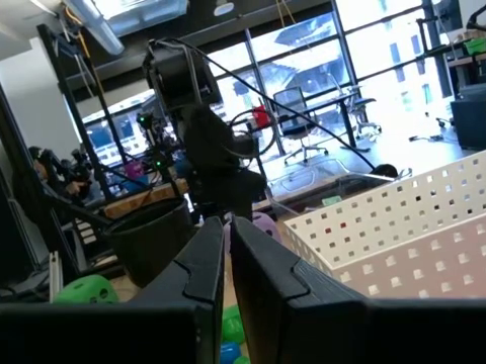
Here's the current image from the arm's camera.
The gripper should point straight at the white basket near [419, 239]. How far must it move in each in-plane direction? Roughly is fine. Spell it out.
Answer:
right seventeen centimetres, then down eight centimetres
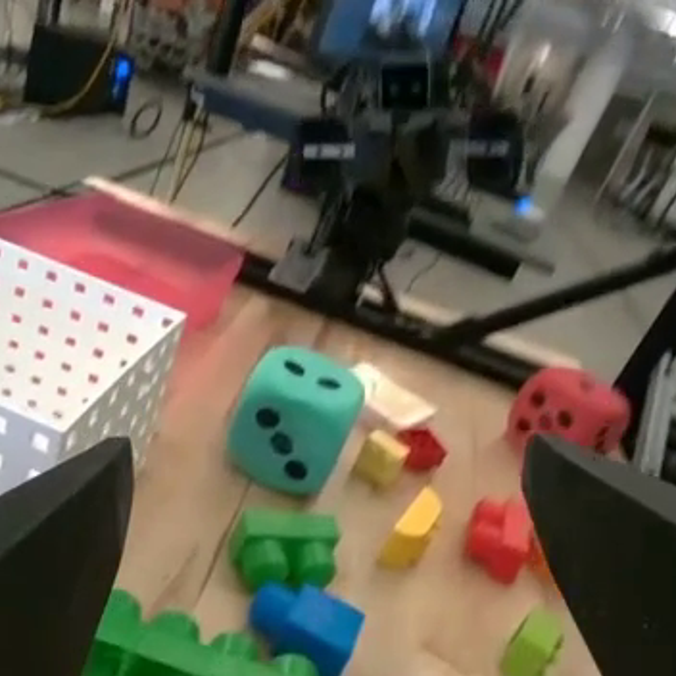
The gripper should point straight at the small green brick near [283, 540]. How far must it move in each in-plane direction? Roughly is fine. Spell it out.
Answer:
left one centimetre, then down eighteen centimetres
